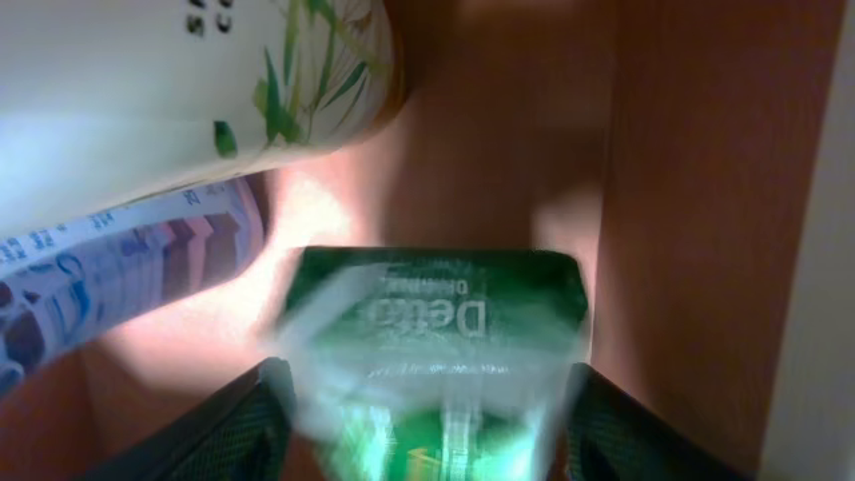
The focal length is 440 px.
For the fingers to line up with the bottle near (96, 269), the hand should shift 64 mm to the left.
